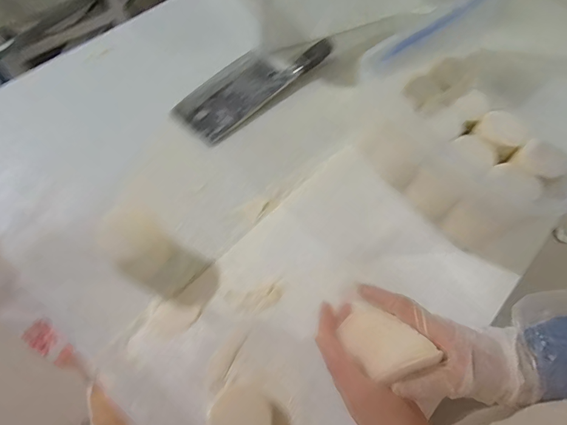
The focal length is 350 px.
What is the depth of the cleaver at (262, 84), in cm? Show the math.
Edges: (199, 137), (328, 38)
True size: about 28.4 cm
Apparent size = sqrt((328 - 199)^2 + (137 - 38)^2) = 163 px
Distance from the camera = focal length * true size / apparent size = 350 * 28.4 / 163 = 61.0 cm
